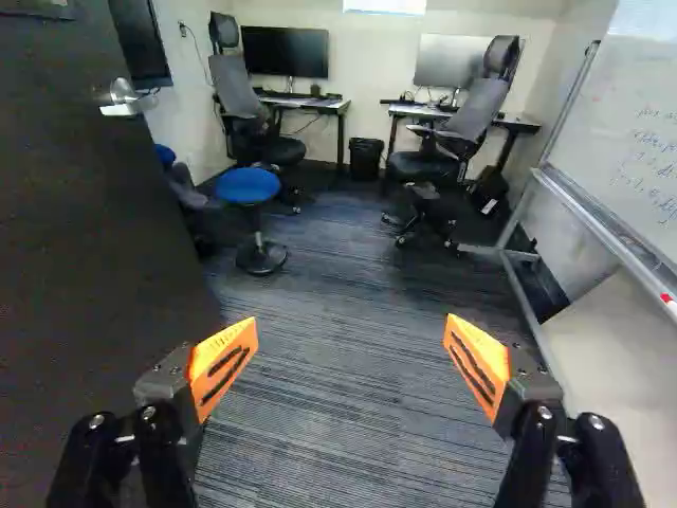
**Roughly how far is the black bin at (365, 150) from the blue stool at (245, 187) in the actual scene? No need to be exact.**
1.7 metres

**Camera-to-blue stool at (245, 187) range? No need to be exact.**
1.3 metres

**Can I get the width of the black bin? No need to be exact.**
0.3 metres

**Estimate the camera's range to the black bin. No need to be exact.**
2.6 metres

